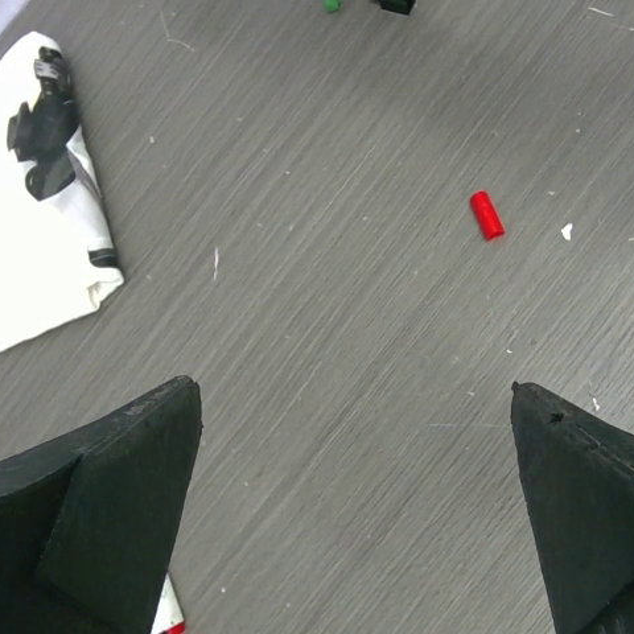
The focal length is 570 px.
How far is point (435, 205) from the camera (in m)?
0.378
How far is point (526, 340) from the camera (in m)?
0.347
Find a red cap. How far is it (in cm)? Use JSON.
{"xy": [486, 215], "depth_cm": 35.9}
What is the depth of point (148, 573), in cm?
11.2
